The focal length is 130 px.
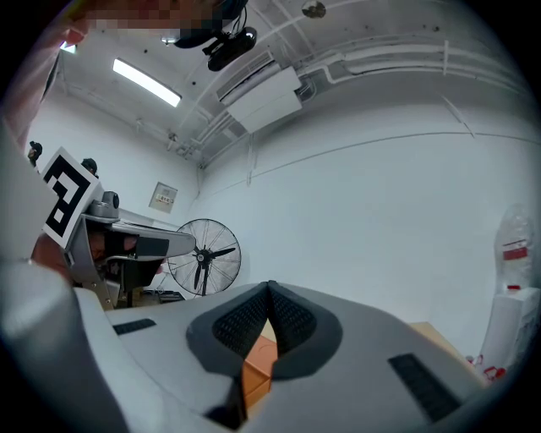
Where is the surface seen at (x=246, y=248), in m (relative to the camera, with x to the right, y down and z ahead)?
(-0.247, 0.302, 1.276)

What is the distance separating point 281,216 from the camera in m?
1.146

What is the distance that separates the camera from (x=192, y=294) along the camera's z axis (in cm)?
168.1

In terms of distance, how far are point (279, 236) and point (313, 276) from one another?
1.401ft

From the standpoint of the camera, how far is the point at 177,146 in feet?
6.748

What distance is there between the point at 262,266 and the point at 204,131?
233.0 cm

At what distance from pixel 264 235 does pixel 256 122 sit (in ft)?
4.835

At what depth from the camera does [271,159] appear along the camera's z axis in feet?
4.878

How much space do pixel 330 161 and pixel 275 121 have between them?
1381 millimetres

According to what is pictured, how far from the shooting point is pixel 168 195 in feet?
6.895

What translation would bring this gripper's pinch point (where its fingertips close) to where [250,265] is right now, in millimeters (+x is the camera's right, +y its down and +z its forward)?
(-185, 394, 1076)

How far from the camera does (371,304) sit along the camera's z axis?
56.6cm

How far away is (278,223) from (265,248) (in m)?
0.250

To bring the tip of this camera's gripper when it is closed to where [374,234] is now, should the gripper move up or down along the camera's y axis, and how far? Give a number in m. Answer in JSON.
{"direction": "down", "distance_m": 0.049}

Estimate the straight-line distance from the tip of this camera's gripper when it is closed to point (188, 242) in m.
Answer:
0.106

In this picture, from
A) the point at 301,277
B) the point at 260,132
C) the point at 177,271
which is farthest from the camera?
the point at 260,132

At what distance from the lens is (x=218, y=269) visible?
1131 millimetres

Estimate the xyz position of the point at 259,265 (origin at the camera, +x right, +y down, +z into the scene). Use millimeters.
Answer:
(-105, 430, 1122)

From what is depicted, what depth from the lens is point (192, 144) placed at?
2.048 m

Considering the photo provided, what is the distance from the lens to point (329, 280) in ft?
2.510

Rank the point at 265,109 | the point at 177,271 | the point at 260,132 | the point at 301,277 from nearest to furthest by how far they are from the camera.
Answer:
the point at 301,277 < the point at 177,271 < the point at 265,109 < the point at 260,132

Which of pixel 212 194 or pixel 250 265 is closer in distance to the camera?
pixel 250 265

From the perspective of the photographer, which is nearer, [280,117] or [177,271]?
[177,271]

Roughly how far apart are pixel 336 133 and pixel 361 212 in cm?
86.3

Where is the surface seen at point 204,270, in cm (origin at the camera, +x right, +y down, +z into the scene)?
(-64.4, 50.6, 112.8)

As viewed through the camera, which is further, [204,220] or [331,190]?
[204,220]

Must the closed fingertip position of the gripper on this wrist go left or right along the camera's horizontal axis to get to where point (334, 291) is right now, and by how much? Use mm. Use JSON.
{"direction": "right", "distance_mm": 424}
